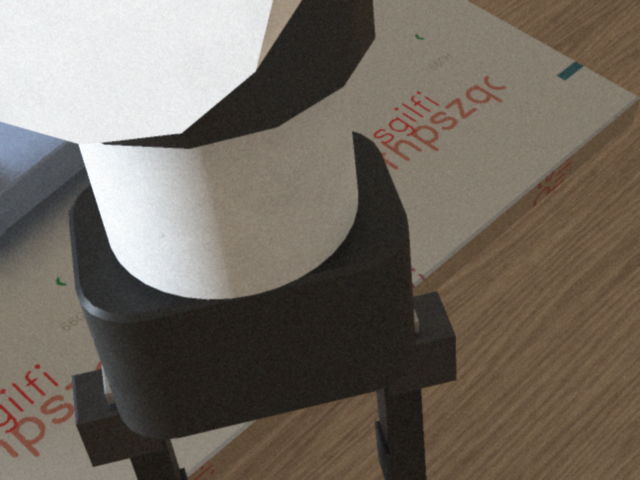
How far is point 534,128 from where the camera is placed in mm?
897

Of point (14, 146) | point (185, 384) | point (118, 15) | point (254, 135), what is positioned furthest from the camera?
point (14, 146)

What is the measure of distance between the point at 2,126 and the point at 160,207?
25.81 inches

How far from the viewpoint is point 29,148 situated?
86.9cm

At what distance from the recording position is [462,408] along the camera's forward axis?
170.0cm

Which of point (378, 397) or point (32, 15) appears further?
point (378, 397)

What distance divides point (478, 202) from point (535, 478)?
2.886ft

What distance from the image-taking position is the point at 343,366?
12.51 inches

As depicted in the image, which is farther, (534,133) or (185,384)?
(534,133)

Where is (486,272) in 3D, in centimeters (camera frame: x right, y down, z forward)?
(26.7, 5.2, 187.2)

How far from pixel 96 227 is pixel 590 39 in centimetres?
207.8

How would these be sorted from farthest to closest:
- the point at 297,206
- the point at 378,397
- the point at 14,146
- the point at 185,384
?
the point at 14,146 → the point at 378,397 → the point at 185,384 → the point at 297,206

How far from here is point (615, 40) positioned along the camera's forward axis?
2268mm

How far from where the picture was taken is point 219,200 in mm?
263

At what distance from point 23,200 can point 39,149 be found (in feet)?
0.206

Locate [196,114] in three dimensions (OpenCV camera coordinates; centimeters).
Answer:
(-2.2, -2.2, 20.5)

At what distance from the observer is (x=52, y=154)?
823mm

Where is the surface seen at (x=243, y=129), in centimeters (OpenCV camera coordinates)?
(-1.6, -2.3, 24.1)

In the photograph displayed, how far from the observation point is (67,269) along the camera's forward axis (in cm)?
79.6

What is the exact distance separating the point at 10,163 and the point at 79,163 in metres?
0.052

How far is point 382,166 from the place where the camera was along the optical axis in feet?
1.048

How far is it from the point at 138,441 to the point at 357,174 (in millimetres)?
108

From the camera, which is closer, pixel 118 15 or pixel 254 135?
pixel 118 15
